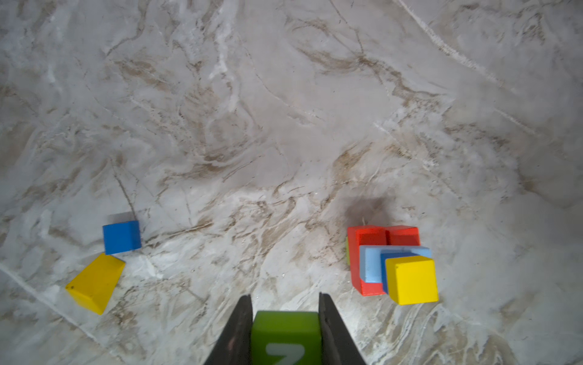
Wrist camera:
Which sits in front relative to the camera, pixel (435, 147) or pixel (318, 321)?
pixel (318, 321)
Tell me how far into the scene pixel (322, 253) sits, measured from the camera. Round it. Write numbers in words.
ten inches
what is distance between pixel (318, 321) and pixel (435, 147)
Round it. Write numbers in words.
eleven inches
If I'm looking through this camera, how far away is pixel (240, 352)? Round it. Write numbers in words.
three inches
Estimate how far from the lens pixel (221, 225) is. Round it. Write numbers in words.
ten inches
